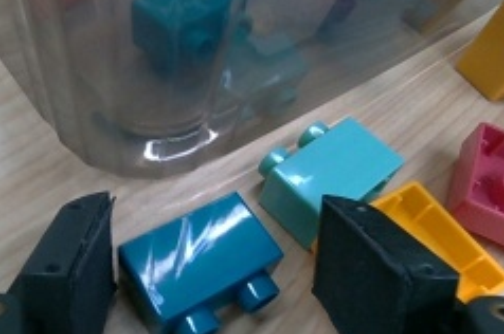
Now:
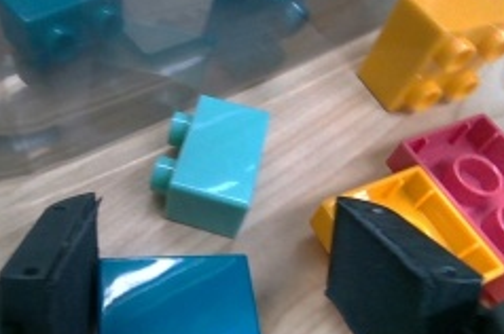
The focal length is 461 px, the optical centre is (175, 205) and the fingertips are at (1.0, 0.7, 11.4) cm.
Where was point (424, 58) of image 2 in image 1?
out of view
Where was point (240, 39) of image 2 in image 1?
[356, 36]
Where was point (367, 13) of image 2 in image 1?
[466, 11]
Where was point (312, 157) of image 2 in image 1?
[433, 145]
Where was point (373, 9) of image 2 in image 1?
[471, 5]
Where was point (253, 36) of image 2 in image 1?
[370, 33]
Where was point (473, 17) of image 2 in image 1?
out of view
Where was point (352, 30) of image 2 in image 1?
[451, 27]
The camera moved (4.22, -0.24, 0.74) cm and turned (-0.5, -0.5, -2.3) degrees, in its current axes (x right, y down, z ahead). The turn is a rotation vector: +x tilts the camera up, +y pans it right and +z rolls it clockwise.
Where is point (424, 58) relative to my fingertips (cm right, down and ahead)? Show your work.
Same point in image 1: out of view, so can't triangulate
Estimated depth ≈ 12.9 cm
Right of the camera = (x - centre x) * depth / focal length = (424 - 175) * 12.9 / 461 = 7.0 cm
Down from the camera = (y - centre y) * depth / focal length = (58 - 205) * 12.9 / 461 = -4.1 cm
Offset = (right, down, depth) - fingertips = (7.0, -4.1, 12.9) - (1.0, 0.7, 11.4) = (6.0, -4.8, 1.5) cm
Between the fingers? no
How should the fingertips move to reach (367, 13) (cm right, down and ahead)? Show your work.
Same point in image 1: (466, 11)
Lens distortion: small
Corrected for the turn = (466, 11) rotated by (0.5, 0.5, 2.3) degrees = (480, 17)
Disparity in x = 480 - 367 = 113 px
Pixels from centre = 480 - 175 = 305 px
Depth = (focal length * move right - pixels from centre * move ahead) / disparity = (461 * 4.22 - 305 * 0.74) / 113 = (1945.42 - 225.7) / 113 = 1719.72 / 113 = 15.2 cm
Right of the camera = (x - centre x) * depth / focal length = (367 - 175) * 15.2 / 461 = 6.3 cm
Down from the camera = (y - centre y) * depth / focal length = (13 - 205) * 15.2 / 461 = -6.3 cm
Offset = (right, down, depth) - fingertips = (6.3, -6.3, 15.2) - (1.0, 0.7, 11.4) = (5.3, -7.0, 3.8) cm
Between the fingers? no
